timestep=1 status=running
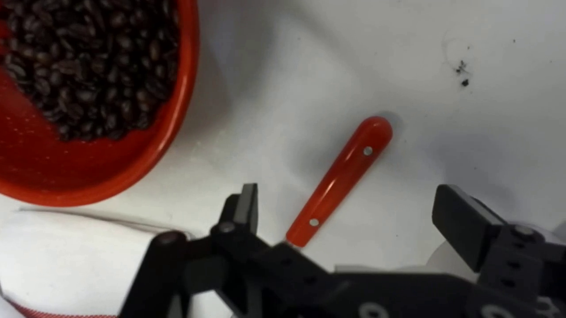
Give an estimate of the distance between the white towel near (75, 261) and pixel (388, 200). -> 0.216m.
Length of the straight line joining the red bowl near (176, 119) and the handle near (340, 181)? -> 0.093m.
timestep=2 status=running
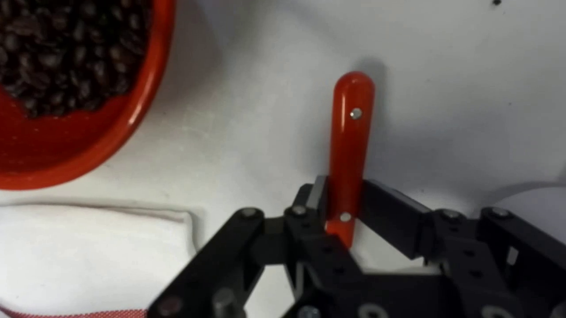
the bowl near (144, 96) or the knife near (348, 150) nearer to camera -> The bowl.
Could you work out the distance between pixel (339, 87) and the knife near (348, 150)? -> 0.029m.
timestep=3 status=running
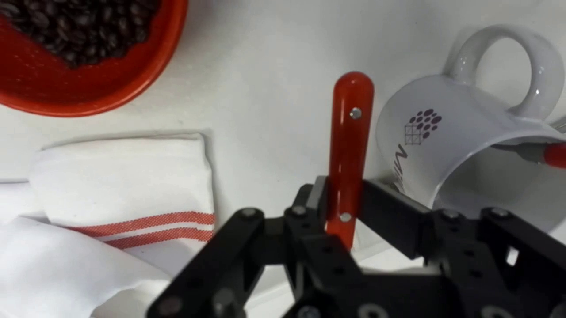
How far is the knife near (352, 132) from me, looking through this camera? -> 0.147m.
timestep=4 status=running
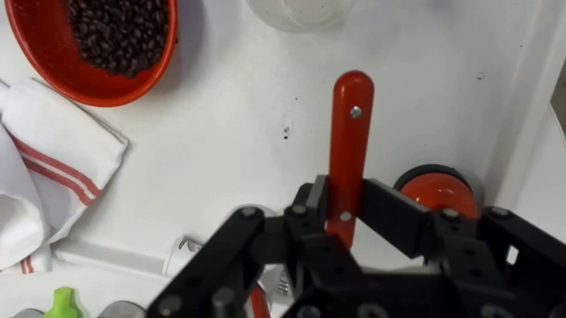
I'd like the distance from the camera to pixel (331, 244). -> 0.100m.
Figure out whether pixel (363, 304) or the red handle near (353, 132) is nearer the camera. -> Pixel (363, 304).
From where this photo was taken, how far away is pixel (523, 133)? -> 0.274m.
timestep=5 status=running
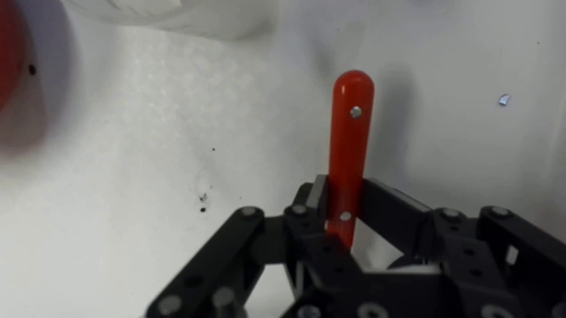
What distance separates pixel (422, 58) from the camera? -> 0.166m.
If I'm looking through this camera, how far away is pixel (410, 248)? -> 0.105m.
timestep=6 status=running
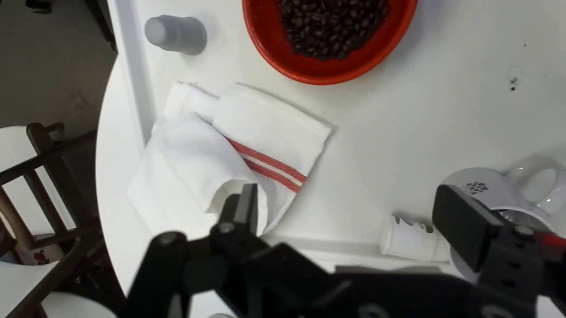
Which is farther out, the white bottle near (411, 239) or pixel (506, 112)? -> The white bottle near (411, 239).
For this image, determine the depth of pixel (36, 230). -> 1.071m.
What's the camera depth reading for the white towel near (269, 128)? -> 0.404m.
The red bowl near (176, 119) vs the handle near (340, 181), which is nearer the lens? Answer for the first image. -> The red bowl.
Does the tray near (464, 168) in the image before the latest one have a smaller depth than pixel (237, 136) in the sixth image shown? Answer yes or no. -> Yes.
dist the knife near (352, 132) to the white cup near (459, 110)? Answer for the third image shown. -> 0.081m.
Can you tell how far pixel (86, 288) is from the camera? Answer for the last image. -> 1.226m.
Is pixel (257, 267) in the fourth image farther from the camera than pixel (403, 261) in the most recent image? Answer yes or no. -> No.
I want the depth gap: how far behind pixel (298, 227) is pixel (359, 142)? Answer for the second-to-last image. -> 0.032m.
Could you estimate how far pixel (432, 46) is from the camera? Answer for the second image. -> 0.147m.
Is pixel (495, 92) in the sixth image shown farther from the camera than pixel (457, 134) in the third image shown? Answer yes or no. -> Yes.
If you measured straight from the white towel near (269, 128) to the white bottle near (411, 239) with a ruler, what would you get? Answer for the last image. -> 0.213m.
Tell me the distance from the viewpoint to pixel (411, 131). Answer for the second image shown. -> 0.162m.
